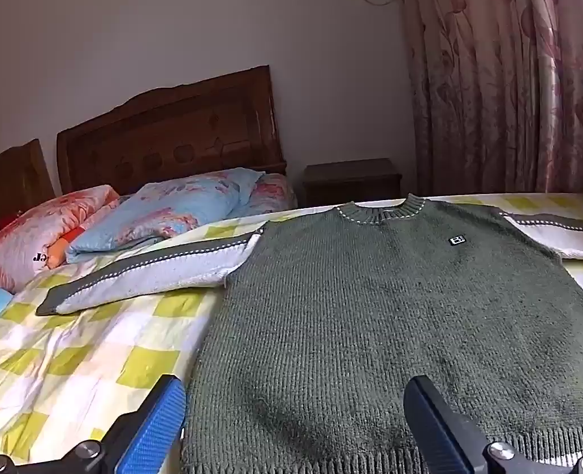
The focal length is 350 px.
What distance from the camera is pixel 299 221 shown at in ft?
1.793

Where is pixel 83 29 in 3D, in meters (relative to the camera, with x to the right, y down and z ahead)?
(-1.313, -1.393, 1.651)

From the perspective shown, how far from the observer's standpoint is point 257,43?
1.689 meters

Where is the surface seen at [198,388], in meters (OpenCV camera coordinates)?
(-0.076, 0.121, 0.254)

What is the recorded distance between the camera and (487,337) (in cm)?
25.4

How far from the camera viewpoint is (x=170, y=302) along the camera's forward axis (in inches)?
16.10

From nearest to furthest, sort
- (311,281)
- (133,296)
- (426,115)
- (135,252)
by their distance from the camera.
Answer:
1. (311,281)
2. (133,296)
3. (135,252)
4. (426,115)

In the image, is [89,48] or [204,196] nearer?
[204,196]

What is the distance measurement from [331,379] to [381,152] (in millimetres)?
1782

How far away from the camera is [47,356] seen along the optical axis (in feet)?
1.087

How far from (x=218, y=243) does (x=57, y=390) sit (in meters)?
0.324

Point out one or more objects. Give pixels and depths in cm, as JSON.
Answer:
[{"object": "sweater", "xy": [385, 330], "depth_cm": 28.9}, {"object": "bed", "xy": [74, 369], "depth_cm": 30.0}]

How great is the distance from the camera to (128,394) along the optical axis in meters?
0.272

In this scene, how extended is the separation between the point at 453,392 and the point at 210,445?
0.176 metres

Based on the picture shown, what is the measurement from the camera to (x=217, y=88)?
1740 mm

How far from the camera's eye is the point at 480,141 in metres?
0.978

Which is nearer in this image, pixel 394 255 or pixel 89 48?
pixel 394 255

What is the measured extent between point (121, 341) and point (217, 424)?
0.600ft
